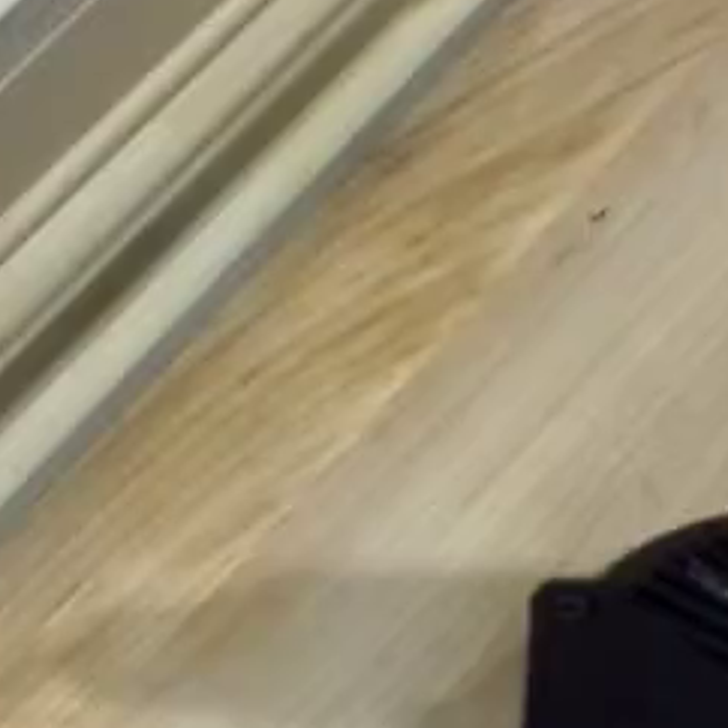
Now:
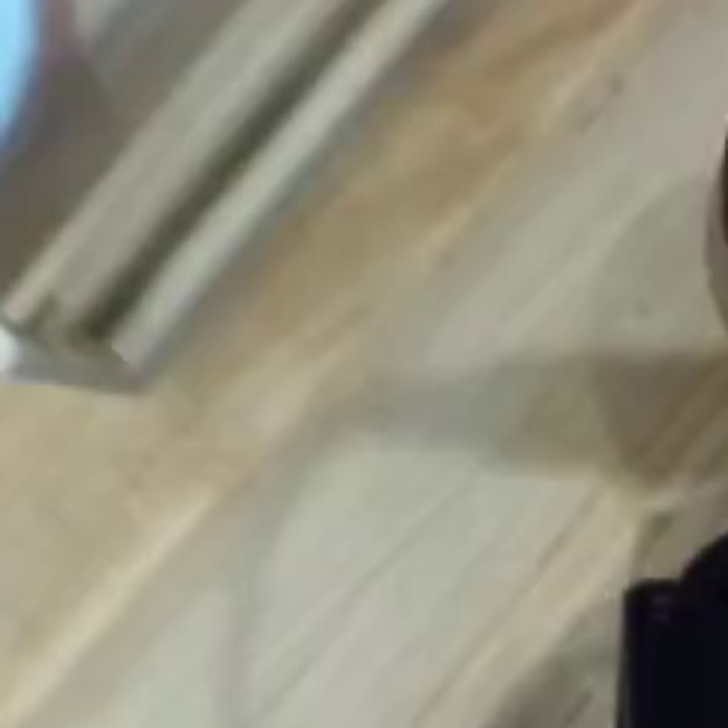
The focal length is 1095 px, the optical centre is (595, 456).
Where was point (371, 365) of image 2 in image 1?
[275, 579]
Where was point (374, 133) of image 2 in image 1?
[283, 276]
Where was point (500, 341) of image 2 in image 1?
[459, 540]
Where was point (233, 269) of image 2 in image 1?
[77, 453]
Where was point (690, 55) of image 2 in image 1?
[688, 183]
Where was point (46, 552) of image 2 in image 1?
out of view
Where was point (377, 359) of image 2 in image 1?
[284, 571]
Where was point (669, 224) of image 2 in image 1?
[676, 383]
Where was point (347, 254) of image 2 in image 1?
[243, 430]
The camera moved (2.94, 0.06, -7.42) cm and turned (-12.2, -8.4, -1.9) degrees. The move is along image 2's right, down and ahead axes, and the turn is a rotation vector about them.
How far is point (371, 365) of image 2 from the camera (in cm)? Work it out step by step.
Same point in image 1: (275, 579)
Lens distortion: small
With the camera's turn undone = (275, 579) rotated by (12.2, 8.4, 1.9) degrees = (444, 337)
Shift in x = 444 - 371 = 73 px
Pixels from centre = 444 - 595 = -151 px
Depth = (focal length × move right - pixels from centre × move ahead) / shift = (1095 × 2.94 - (-151) × (-7.42)) / 73 = (3219.3 - 1120.42) / 73 = 2098.88 / 73 = 28.8 cm
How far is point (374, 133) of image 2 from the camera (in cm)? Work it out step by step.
Same point in image 1: (283, 276)
Lens distortion: small
With the camera's turn undone = (283, 276) rotated by (12.2, 8.4, 1.9) degrees = (448, 25)
Shift in y = 25 - 133 = -108 px
Pixels from centre = 25 - 456 = -431 px
Depth = (focal length × move down - pixels from centre × move ahead) / shift = (1095 × 0.06 - (-431) × (-7.42)) / (-108) = (65.7 - 3198.02) / (-108) = -3132.32 / (-108) = 29.0 cm
